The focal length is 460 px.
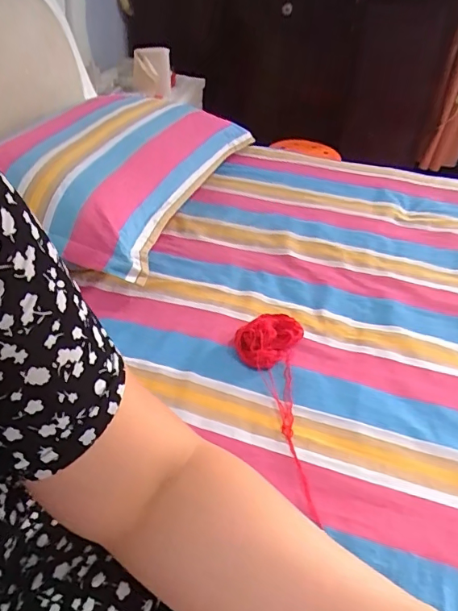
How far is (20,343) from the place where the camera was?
23.9cm

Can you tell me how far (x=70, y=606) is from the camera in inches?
12.04

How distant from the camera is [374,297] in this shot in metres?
0.775

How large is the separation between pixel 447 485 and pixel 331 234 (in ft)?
1.716

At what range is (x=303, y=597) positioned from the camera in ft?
0.854

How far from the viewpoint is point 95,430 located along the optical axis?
0.273 metres

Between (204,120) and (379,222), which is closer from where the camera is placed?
(379,222)

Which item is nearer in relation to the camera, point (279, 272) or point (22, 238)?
point (22, 238)

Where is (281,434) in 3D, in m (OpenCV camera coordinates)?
(0.065, 0.159, 0.573)

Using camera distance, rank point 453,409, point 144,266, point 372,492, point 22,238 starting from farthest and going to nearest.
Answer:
1. point 144,266
2. point 453,409
3. point 372,492
4. point 22,238

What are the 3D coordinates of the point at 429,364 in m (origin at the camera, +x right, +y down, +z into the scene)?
(0.291, 0.086, 0.675)

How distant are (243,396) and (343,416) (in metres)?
0.130

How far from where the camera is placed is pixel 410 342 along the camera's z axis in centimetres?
70.3

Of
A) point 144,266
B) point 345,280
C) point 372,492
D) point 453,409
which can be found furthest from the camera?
point 345,280

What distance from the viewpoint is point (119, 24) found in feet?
6.522

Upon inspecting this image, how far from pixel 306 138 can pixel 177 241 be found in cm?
100.9

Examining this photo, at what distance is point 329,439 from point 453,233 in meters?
0.616

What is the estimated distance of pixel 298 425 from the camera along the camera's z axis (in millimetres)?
582

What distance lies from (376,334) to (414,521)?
0.285 m

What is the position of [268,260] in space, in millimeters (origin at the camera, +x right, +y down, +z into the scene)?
(72, -82, 853)

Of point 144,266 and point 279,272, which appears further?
point 279,272

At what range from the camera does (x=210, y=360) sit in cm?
65.3

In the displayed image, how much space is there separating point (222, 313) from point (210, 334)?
0.045 meters
